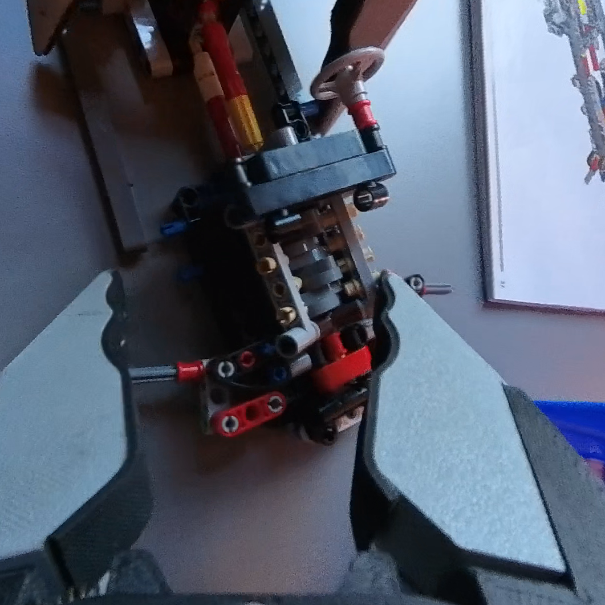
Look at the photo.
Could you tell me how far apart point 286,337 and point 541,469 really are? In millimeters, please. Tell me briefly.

About 73 mm, straight-line.

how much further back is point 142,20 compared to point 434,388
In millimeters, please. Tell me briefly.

Close to 60 mm.

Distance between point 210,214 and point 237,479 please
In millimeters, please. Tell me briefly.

Around 91 mm, point to point.

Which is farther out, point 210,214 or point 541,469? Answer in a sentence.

I'd go with point 210,214.

